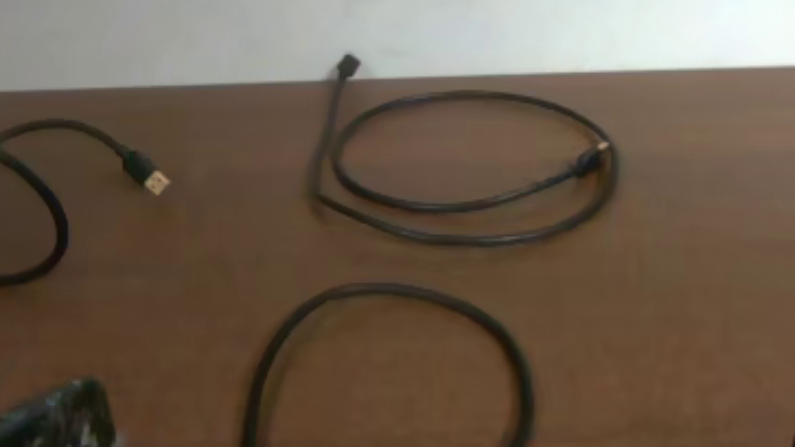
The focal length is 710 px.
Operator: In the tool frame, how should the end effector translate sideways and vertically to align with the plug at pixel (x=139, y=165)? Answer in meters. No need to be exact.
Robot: 0.22 m left; 0.13 m down.
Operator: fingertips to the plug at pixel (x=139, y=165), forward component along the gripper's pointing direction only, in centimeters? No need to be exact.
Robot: Approx. 35 cm.
